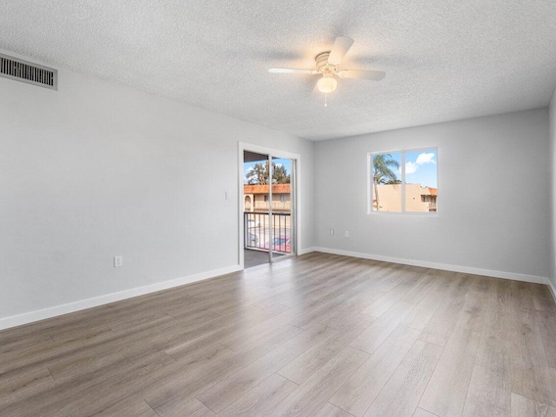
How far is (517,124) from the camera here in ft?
13.5

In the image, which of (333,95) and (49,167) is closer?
(49,167)

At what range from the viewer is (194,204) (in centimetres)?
400

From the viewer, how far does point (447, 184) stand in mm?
4646

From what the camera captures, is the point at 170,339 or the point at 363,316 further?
the point at 363,316

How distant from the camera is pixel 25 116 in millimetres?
2613

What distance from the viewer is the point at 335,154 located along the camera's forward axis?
6022mm

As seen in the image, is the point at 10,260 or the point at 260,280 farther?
the point at 260,280

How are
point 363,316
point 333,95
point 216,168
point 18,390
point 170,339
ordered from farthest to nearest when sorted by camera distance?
point 216,168, point 333,95, point 363,316, point 170,339, point 18,390

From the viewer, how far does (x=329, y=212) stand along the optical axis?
20.1 ft

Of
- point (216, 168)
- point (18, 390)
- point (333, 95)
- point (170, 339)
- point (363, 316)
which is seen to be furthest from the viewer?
point (216, 168)

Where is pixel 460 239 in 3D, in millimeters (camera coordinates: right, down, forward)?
(2940, 497, 4550)

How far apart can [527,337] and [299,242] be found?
3922mm

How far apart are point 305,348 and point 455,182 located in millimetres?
3880

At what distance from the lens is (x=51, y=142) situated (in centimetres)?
275

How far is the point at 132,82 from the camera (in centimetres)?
317

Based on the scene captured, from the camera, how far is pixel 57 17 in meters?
2.03

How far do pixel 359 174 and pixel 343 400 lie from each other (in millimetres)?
4585

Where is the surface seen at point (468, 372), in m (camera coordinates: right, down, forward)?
(1.29, 1.11, 1.92)

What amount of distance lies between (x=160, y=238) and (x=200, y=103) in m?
1.91

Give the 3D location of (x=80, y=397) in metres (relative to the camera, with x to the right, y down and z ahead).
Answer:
(-1.16, 1.12, 1.63)

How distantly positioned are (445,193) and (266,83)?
3466 millimetres

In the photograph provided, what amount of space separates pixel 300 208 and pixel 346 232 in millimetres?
1086
